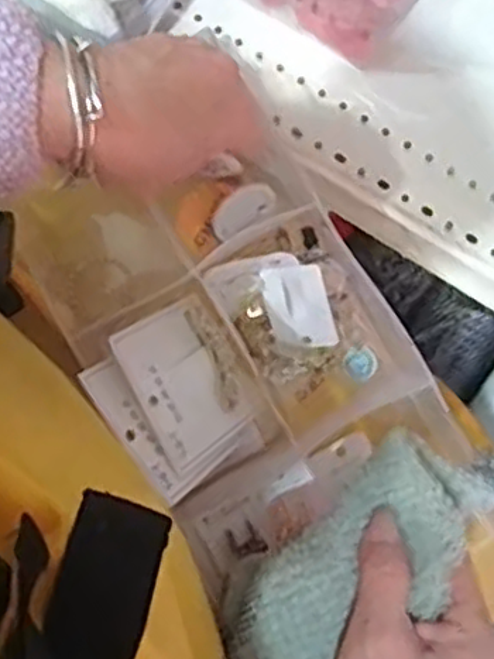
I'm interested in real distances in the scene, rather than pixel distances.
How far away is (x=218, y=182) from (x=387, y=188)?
10.4cm

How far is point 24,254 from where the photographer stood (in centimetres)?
52.5

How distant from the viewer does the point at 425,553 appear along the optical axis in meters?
0.398

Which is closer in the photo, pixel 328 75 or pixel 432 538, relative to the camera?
pixel 432 538

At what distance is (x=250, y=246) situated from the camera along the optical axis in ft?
1.628

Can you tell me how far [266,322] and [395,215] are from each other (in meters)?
0.101

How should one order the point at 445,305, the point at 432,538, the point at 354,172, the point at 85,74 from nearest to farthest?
the point at 85,74 < the point at 432,538 < the point at 354,172 < the point at 445,305

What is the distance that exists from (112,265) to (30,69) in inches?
7.38

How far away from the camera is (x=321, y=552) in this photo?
0.413 meters

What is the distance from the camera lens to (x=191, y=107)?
36.9 cm

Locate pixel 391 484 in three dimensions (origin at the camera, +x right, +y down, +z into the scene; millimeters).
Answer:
(67, 71, 422)

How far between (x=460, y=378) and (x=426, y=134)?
1.176 ft

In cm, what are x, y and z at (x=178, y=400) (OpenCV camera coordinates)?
(-3.8, 3.7, 46.2)

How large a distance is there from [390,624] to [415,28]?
340 millimetres

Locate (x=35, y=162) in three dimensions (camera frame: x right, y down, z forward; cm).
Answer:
(-9.0, -7.1, 34.8)

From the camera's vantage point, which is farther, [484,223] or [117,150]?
[484,223]

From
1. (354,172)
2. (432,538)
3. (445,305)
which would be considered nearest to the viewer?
(432,538)

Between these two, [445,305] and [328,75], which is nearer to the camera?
[328,75]

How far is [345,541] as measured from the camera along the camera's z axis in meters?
0.413

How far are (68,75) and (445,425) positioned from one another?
1.150 ft

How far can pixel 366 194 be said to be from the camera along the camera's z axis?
0.506 metres

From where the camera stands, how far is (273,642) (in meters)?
0.405

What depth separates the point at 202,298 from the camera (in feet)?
1.604
